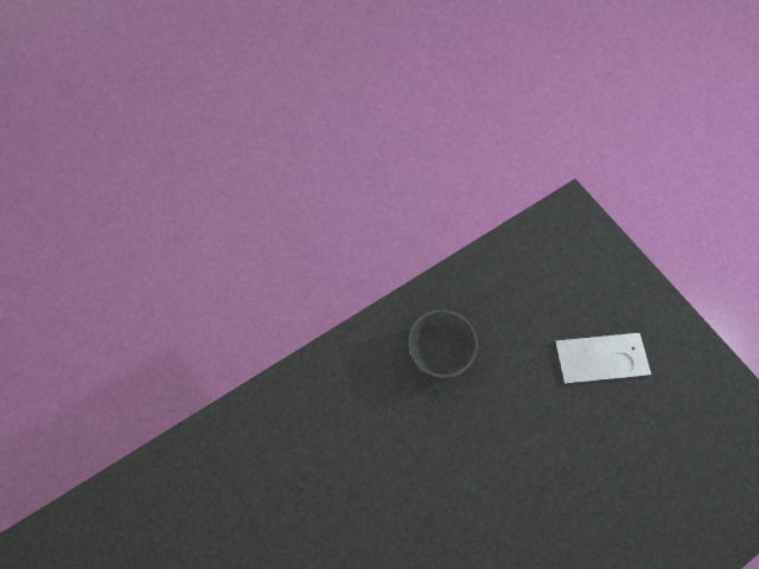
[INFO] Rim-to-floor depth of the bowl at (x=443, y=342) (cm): 4 cm
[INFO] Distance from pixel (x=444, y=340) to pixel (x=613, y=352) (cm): 29 cm
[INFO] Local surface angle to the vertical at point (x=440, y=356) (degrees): 90°
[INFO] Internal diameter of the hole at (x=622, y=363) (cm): 4 cm
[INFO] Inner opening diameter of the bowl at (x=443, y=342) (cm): 11 cm
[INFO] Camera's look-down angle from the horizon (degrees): 68°
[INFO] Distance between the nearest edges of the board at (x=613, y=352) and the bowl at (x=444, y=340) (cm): 15 cm
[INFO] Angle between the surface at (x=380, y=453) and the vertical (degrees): 90°
